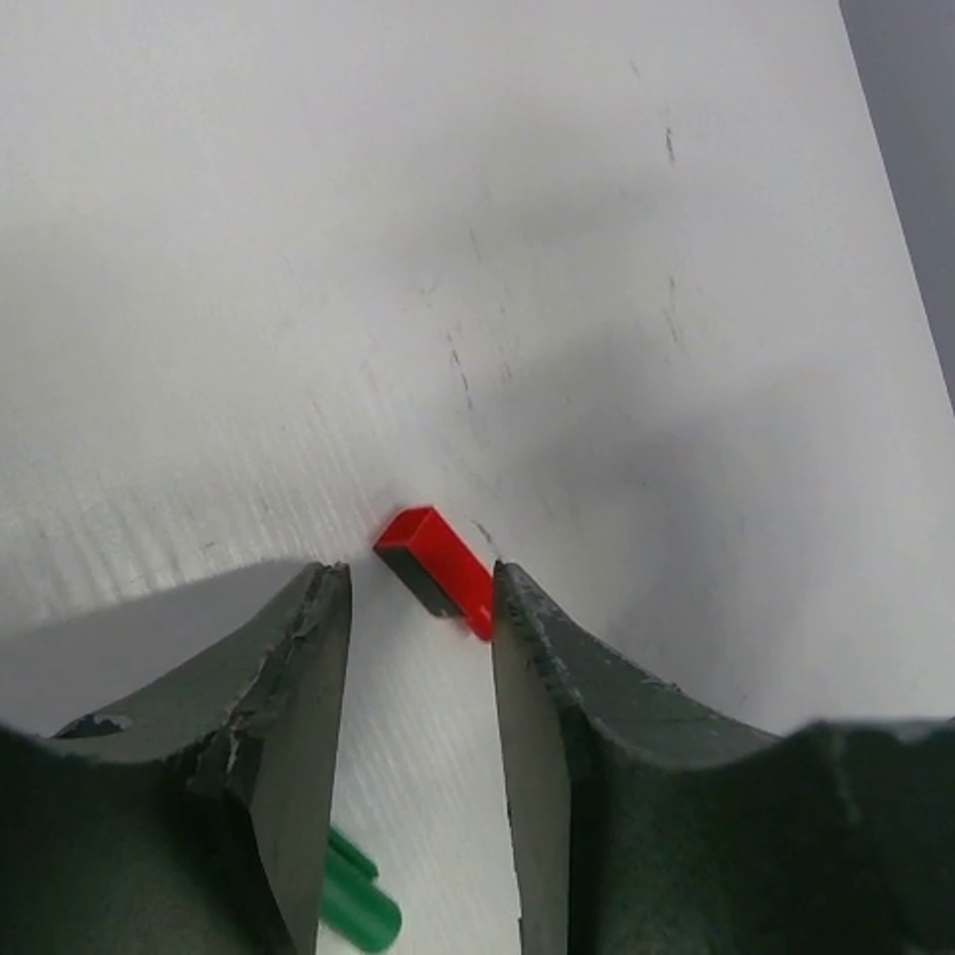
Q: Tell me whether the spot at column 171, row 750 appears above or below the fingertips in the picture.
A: below
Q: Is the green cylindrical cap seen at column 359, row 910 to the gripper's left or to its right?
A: left
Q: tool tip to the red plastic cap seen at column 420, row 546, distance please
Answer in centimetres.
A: 1.1 centimetres
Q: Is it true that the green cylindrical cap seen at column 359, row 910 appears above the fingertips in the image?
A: no
